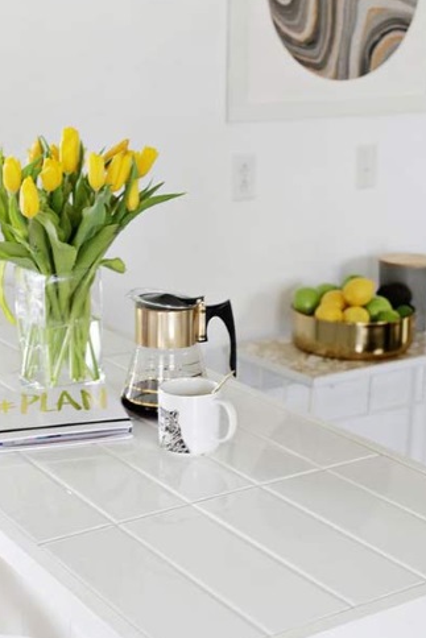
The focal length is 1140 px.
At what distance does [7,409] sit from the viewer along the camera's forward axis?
1659mm

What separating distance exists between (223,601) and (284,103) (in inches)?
78.1

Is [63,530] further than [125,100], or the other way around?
[125,100]

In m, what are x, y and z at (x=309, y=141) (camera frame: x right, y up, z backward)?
(0.25, 0.46, -3.02)

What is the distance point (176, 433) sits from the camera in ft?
5.11

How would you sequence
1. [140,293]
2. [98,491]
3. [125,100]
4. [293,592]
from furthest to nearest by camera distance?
[125,100] → [140,293] → [98,491] → [293,592]

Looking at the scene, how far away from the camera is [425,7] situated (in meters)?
3.18

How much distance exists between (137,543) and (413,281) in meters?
1.99

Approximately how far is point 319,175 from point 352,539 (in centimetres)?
188

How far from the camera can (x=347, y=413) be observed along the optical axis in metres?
3.25

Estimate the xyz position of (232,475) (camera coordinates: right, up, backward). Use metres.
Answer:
(0.03, -0.21, -1.49)

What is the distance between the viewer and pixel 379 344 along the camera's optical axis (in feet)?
9.54

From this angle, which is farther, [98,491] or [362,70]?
[362,70]

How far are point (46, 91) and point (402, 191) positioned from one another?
115cm

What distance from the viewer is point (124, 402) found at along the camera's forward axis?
1.74 meters

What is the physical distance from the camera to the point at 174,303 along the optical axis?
166 centimetres

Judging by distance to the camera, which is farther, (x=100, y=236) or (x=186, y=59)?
(x=186, y=59)

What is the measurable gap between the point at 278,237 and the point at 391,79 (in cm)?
54

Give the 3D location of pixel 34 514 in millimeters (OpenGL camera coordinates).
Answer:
(-216, -238, -1365)

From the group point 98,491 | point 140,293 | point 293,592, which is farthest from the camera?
point 140,293

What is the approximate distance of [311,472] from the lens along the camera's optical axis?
4.93ft

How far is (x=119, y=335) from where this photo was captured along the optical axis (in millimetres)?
2260

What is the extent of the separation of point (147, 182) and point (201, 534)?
1.66 meters
